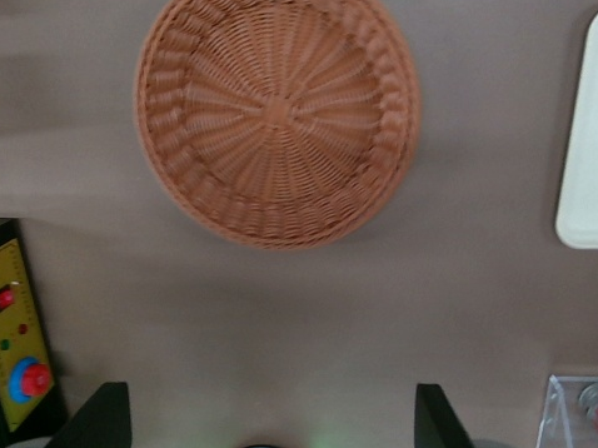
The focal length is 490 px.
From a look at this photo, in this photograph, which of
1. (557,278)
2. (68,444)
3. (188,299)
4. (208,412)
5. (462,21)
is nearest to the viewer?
(68,444)

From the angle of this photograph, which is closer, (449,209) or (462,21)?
(462,21)

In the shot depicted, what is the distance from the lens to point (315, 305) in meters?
0.633

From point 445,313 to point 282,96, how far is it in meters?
0.338

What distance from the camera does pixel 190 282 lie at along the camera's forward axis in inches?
25.27

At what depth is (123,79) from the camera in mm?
559

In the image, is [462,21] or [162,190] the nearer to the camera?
[462,21]

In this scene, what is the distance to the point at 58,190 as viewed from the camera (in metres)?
0.617

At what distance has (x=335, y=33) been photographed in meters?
0.503

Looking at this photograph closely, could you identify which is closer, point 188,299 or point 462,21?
point 462,21

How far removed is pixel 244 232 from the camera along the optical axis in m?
0.556

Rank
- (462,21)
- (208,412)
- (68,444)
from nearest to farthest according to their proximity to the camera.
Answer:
1. (68,444)
2. (462,21)
3. (208,412)

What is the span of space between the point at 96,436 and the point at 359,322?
20.92 inches

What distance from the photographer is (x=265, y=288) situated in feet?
2.076

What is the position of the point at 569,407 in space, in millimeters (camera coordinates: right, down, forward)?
(367, 248, 637)

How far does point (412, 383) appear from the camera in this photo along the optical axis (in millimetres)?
659

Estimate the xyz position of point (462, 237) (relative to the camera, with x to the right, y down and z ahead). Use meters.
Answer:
(0.197, 0.016, 0.579)

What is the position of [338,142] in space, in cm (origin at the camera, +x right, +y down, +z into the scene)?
(4.4, -9.1, 54.3)

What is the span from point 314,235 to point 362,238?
7.8cm

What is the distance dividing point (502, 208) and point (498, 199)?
0.012m

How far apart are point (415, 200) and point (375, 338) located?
19.7 centimetres

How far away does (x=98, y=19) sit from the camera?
53.9 cm

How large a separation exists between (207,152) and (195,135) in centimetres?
2.2
